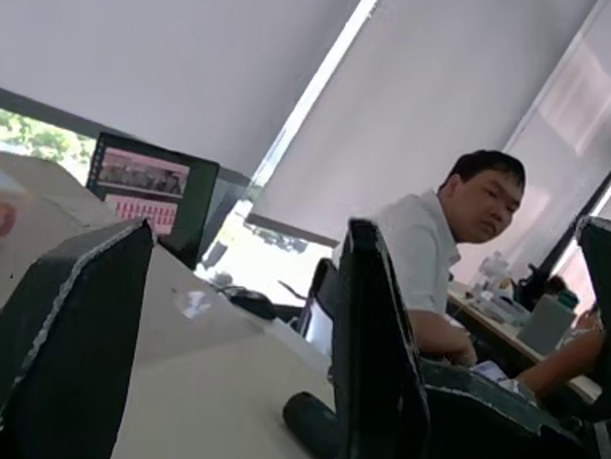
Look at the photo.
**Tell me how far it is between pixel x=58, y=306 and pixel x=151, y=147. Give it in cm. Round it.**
105 cm

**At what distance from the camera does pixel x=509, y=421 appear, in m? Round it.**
0.17 m

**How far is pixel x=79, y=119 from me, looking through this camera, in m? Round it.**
1.07 m

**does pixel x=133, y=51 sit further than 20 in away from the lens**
Yes

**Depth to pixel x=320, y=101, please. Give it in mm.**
1596 mm

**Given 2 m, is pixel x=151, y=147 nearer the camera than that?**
Yes

